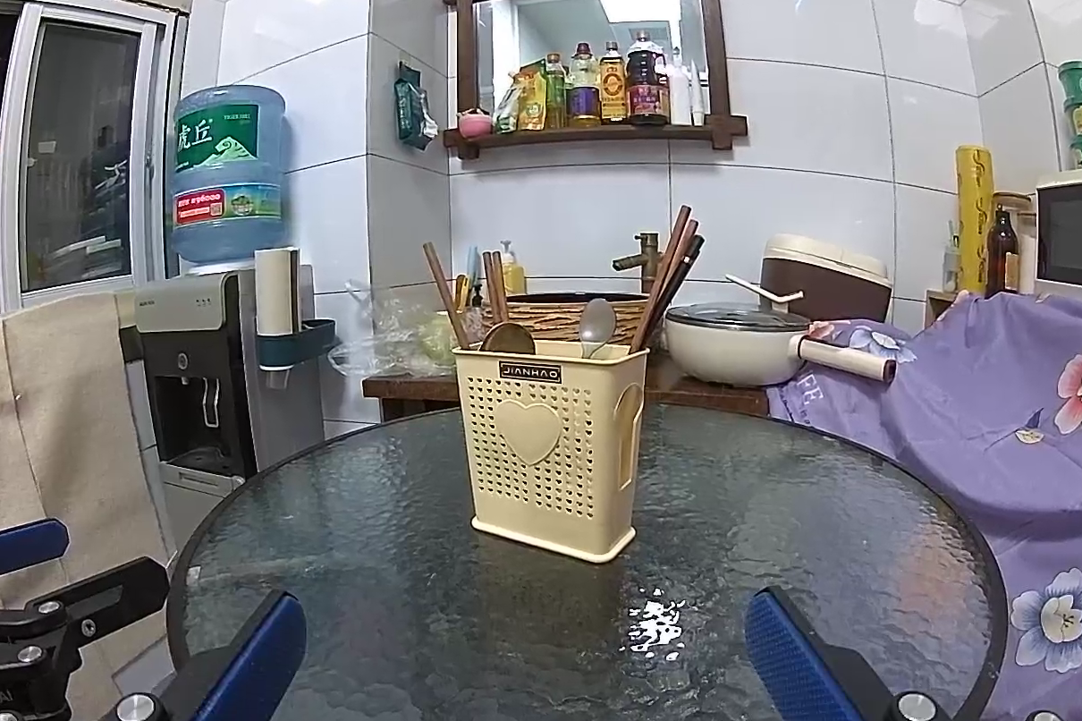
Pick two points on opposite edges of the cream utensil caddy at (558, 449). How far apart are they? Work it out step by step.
Real size ≈ 13.9 cm
Endpoints: (466, 443), (637, 455)
Size in the image = √((637 − 466)² + (455 − 443)²) = 171 px
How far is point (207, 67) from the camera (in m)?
1.046
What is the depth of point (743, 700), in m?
0.261
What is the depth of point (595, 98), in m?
1.153
